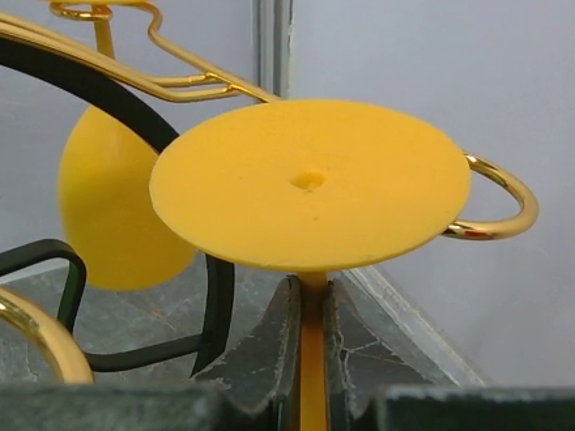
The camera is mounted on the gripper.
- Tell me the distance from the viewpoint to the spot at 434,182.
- approx. 0.115 metres
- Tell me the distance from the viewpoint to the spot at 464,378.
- approx. 0.370 metres
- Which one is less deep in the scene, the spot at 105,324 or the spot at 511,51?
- the spot at 511,51
